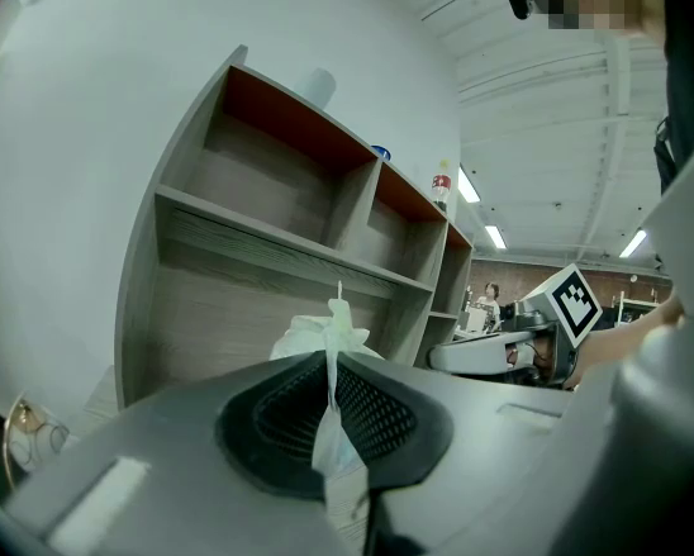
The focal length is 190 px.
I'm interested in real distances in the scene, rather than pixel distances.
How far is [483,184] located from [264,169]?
11.041 feet

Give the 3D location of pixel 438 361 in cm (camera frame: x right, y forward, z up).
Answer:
(9.5, 18.4, -8.7)

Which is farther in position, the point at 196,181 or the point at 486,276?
the point at 486,276

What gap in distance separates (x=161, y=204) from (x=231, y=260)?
15.8 cm

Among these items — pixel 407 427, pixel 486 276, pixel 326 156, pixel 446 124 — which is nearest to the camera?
pixel 407 427

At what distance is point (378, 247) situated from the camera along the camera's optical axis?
0.545 meters

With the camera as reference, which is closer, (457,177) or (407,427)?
(407,427)

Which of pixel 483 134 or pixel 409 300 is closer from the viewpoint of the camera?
pixel 409 300

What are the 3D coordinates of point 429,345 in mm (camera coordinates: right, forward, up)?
(333, 733, -271)

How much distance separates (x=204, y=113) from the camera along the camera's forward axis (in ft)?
0.559

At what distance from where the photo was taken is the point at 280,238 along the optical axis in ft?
0.846

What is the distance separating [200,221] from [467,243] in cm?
80.1

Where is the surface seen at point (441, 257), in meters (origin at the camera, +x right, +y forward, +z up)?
(0.270, 0.521, 0.054)

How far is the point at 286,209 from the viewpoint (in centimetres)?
36.7

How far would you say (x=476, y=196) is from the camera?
7.073 feet

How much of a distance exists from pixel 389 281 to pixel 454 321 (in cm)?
34.1

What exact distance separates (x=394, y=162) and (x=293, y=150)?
349 mm

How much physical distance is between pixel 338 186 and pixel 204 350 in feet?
1.506

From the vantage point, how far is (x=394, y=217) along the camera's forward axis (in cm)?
57.0

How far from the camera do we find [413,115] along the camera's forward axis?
58.7 centimetres

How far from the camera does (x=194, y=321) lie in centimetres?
29.0

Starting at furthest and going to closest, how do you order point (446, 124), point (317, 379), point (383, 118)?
point (446, 124) → point (383, 118) → point (317, 379)

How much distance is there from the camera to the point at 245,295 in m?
0.343
